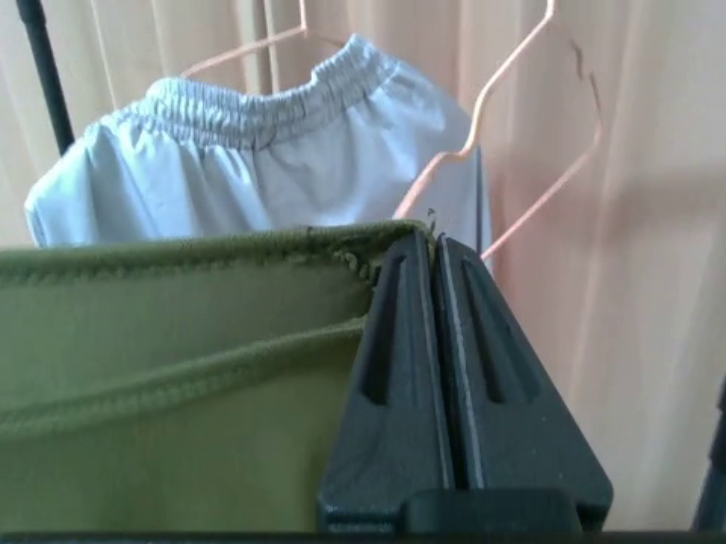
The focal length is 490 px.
the point at (675, 417) camera depth: 59.7 cm.
camera-to-point at (646, 74) distance: 48.3 cm.
the point at (138, 68) camera depth: 78.2 cm.
the point at (581, 179) observed depth: 55.2 cm.
